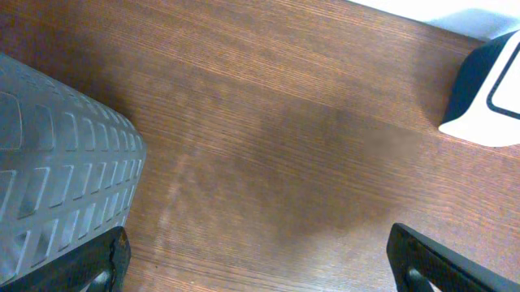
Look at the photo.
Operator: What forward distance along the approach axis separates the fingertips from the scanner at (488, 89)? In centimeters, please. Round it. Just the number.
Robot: 22
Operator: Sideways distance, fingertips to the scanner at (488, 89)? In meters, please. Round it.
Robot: 0.26 right
